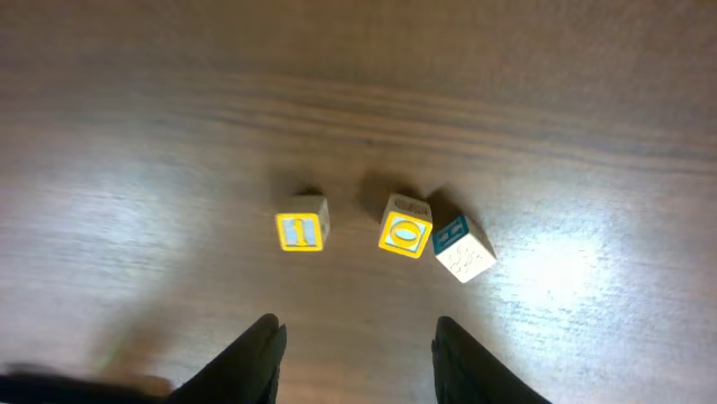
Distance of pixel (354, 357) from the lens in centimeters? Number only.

34.5

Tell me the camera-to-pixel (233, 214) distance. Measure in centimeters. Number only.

29.7

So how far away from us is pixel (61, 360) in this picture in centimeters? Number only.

40.2

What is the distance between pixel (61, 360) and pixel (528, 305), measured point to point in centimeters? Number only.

49.1

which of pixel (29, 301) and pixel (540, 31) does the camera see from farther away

pixel (29, 301)

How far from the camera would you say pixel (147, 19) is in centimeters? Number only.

24.6

